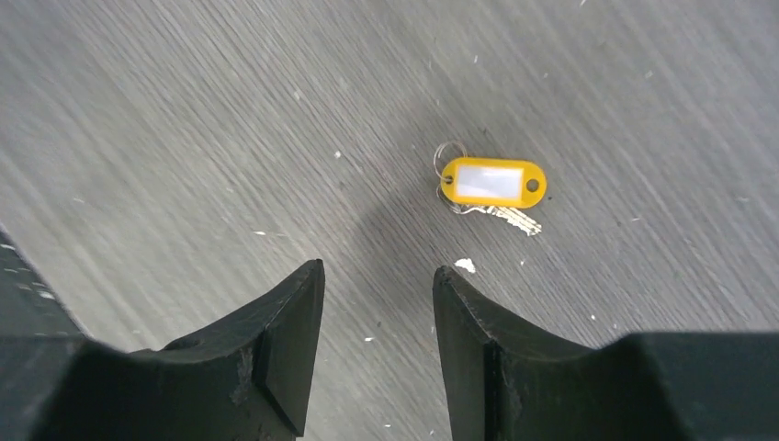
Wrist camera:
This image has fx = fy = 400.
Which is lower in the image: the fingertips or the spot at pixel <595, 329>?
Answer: The spot at pixel <595, 329> is lower in the image.
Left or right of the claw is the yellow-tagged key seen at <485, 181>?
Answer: Pretty sure it's right.
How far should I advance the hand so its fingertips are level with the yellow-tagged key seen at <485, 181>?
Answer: Roughly 2.0 inches.
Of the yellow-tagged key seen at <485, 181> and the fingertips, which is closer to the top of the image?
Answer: The yellow-tagged key seen at <485, 181> is nearer the top of the image than the fingertips.
